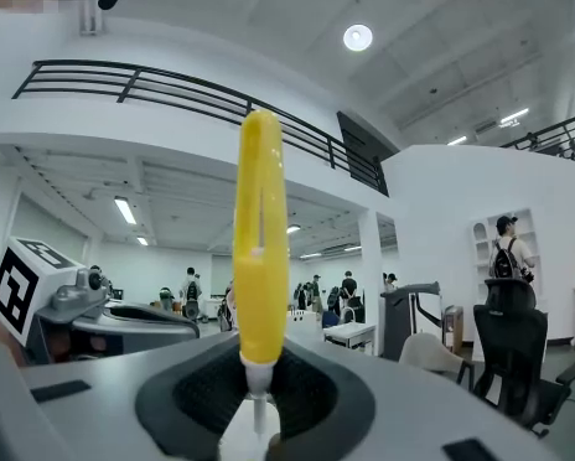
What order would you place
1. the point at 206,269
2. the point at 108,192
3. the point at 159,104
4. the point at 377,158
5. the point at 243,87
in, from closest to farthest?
the point at 159,104
the point at 108,192
the point at 243,87
the point at 377,158
the point at 206,269

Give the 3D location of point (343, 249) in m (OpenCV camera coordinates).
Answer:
(1.826, 0.607, 5.978)

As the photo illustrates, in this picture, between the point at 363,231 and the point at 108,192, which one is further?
the point at 363,231

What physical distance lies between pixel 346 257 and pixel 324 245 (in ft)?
2.736

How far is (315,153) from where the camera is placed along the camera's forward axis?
2875 millimetres

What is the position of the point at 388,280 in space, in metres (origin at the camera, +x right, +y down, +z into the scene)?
(2.558, 1.225, 4.398)

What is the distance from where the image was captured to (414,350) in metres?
1.079

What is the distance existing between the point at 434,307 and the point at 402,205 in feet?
7.287

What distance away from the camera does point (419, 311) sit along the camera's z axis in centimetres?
188.6

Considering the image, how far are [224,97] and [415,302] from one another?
11.876 feet

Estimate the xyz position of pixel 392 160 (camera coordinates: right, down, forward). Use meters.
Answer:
(2.268, -1.509, 3.740)

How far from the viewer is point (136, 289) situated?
15.292ft

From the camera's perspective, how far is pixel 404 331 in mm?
1919

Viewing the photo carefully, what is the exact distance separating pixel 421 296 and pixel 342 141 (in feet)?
10.678

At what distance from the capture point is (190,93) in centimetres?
193.3

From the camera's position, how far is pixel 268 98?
2898 mm

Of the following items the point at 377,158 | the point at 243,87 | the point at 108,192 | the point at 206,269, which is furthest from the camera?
the point at 206,269

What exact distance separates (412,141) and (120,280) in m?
11.166

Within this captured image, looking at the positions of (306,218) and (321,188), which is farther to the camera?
(306,218)

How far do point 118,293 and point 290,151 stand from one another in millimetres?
6339

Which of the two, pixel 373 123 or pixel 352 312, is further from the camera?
pixel 373 123

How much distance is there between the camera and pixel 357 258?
5872 millimetres

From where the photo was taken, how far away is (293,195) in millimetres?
3143
